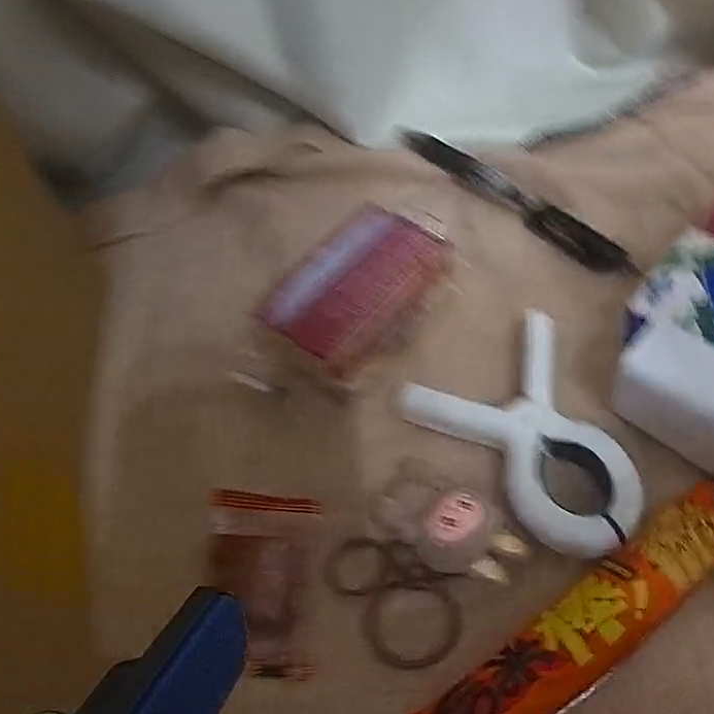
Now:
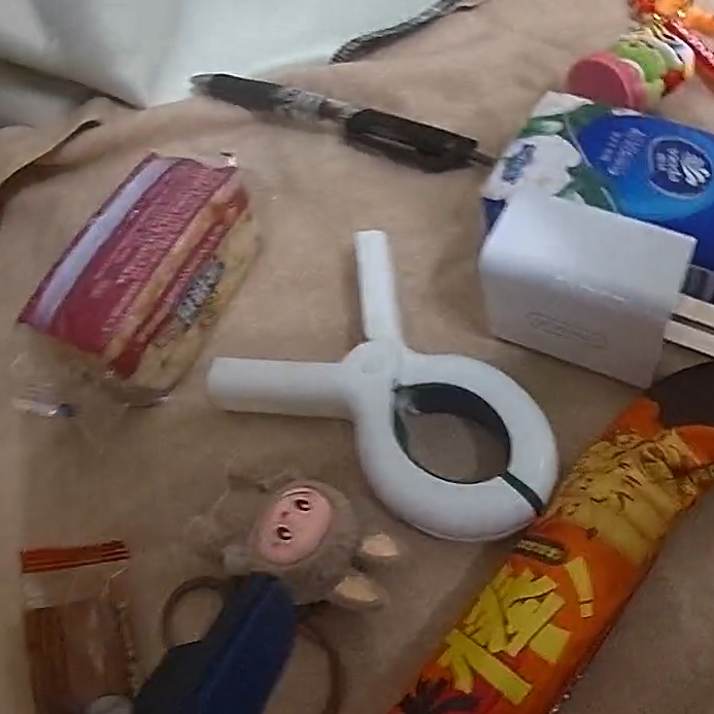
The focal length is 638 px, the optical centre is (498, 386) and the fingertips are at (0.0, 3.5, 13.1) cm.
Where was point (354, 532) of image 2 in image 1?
[492, 530]
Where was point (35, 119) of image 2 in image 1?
[255, 126]
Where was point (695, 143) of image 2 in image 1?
out of view
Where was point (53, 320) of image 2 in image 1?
[288, 326]
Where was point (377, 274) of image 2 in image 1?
[541, 350]
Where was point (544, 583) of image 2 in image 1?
[616, 591]
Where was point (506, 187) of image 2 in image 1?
[647, 307]
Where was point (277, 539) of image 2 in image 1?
[444, 525]
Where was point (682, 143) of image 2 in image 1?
out of view
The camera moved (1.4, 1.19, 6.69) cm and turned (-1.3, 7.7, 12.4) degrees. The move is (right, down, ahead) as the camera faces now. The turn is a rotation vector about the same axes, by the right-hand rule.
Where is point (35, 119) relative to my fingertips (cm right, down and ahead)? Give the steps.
Same point in image 1: (255, 126)
Lens distortion: too large to triangulate
Depth ≈ 20.5 cm
Right of the camera ≈ -20.2 cm
Down from the camera ≈ -11.7 cm
From the fingertips = (right, down, depth) - fingertips = (-20.2, -11.7, 20.5) - (0.0, 3.5, 13.1) = (-20.2, -15.2, 7.4) cm
Is that point where the fingertips would close? no
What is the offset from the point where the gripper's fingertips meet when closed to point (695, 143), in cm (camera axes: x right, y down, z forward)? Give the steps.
Same point in image 1: out of view, so can't triangulate
Depth ≈ 16.6 cm
Right of the camera ≈ 5.6 cm
Down from the camera ≈ -6.9 cm
From the fingertips = (right, down, depth) - fingertips = (5.6, -6.9, 16.6) - (0.0, 3.5, 13.1) = (5.6, -10.4, 3.5) cm
Is that point where the fingertips would close? no
